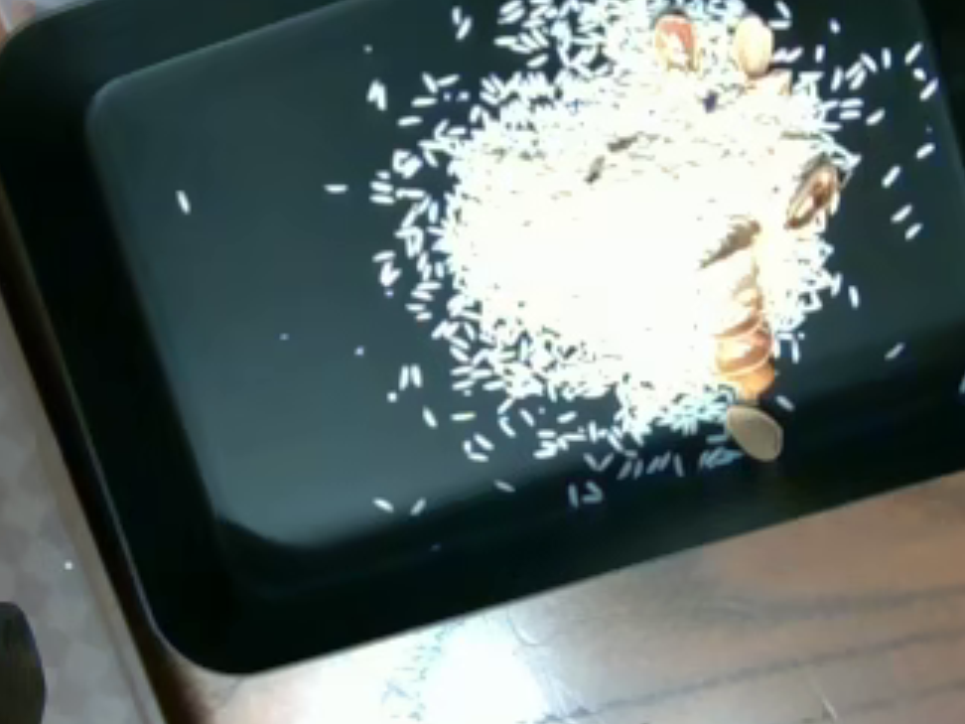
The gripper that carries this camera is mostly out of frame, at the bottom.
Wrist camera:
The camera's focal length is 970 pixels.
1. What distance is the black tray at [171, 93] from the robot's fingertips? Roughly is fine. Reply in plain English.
Something like 0.25 m.
